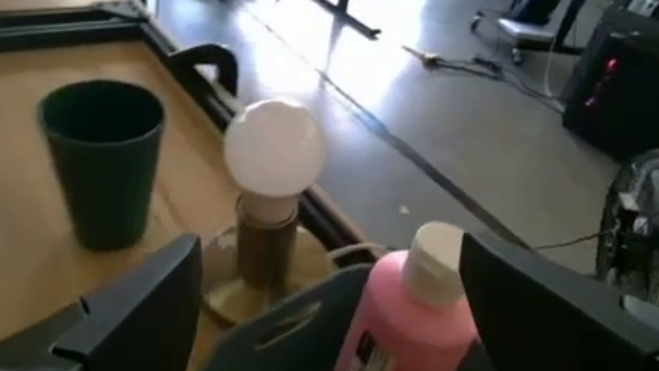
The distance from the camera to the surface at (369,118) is 2.3 m.
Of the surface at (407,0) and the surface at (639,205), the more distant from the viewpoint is the surface at (407,0).
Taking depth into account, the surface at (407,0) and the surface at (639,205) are 2.8 m apart.
